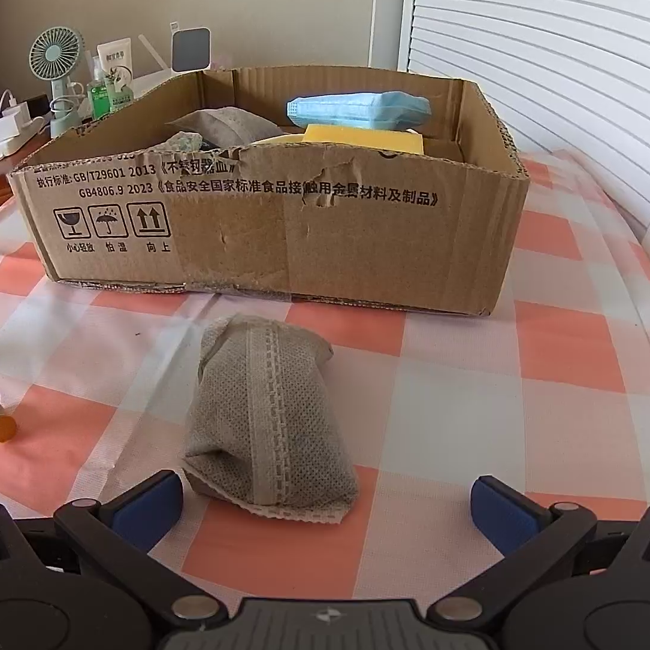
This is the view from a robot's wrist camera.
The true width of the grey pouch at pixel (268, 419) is 5.3 centimeters.
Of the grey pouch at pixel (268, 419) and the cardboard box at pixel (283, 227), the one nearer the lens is the grey pouch.
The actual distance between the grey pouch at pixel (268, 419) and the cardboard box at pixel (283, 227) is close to 8.7 centimeters.
